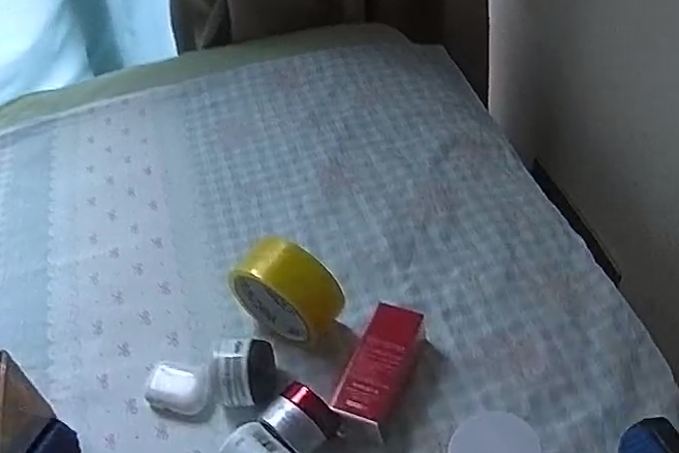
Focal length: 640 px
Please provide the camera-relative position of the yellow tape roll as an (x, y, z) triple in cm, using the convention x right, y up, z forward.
(-5.2, -2.9, 49.8)
